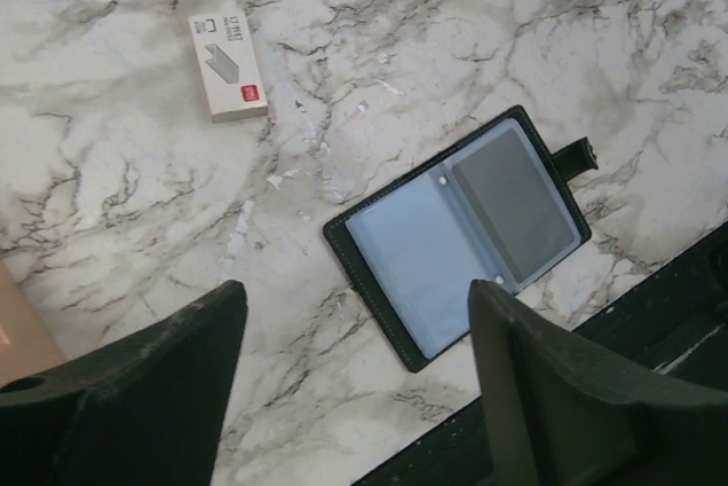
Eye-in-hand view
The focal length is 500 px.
The estimated width of the small white box @ (227, 49) is 3 cm.
The estimated length of the small white box @ (227, 49) is 6 cm.
